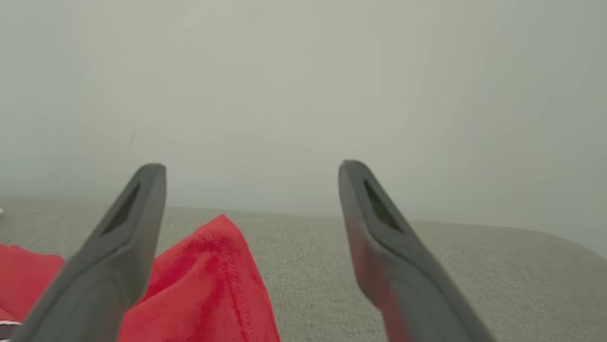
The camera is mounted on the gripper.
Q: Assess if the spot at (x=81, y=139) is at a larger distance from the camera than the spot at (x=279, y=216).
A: yes
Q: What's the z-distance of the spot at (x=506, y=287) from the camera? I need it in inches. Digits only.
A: 14.3
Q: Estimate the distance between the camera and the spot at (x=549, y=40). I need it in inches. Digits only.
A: 19.7
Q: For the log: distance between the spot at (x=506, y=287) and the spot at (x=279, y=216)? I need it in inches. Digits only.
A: 8.0
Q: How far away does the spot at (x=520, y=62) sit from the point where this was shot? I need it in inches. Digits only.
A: 20.1
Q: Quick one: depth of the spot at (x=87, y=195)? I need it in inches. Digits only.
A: 23.4
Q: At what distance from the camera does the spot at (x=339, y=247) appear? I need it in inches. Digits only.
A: 15.2
